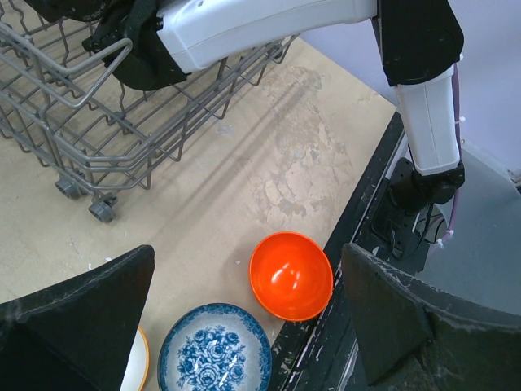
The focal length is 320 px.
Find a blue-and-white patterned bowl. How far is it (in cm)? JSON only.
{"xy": [216, 348], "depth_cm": 37.5}
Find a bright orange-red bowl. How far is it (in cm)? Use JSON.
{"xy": [290, 269], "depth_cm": 43.3}
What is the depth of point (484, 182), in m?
0.686
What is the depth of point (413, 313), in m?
0.079
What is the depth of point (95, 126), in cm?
46.4
